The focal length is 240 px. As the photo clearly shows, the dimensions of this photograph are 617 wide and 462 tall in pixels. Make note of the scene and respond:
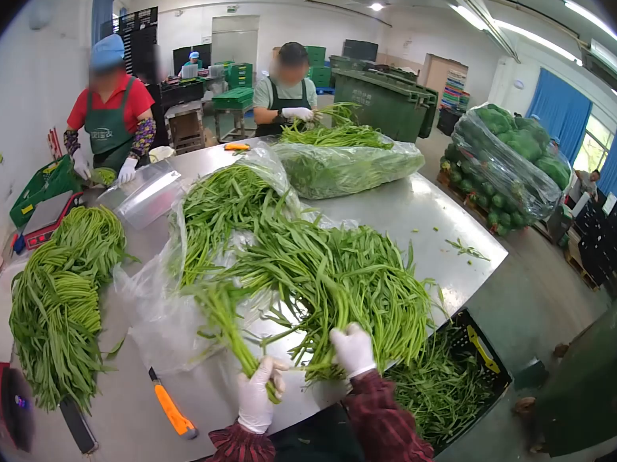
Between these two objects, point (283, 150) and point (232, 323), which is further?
point (283, 150)

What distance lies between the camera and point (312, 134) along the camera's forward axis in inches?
44.64

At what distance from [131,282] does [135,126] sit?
35.78 inches

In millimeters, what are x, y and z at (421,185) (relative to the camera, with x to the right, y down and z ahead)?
(559, -232, 1110)

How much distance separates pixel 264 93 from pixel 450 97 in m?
6.51

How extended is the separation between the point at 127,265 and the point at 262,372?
0.65 meters

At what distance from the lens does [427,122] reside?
2676mm

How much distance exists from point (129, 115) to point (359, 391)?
1502 mm

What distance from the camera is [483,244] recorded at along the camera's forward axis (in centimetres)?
84.5

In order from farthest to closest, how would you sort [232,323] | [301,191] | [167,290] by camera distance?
[301,191] → [167,290] → [232,323]

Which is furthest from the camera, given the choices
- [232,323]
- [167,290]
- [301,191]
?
[301,191]

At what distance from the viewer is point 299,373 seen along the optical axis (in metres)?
0.47

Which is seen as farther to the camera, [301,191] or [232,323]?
[301,191]

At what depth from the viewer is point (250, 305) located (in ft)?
1.86

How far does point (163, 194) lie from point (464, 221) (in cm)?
132.3

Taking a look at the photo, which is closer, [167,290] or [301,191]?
[167,290]

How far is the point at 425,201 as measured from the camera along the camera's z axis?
3.325 feet

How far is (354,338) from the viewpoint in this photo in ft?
1.23

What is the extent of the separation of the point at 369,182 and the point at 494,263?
0.64 metres

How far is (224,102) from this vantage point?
2.38 metres

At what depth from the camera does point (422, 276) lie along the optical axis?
70.1 cm

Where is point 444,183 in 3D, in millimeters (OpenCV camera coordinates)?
(1854, -674, 2924)

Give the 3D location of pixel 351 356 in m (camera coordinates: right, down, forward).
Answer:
(0.070, 0.201, 0.350)
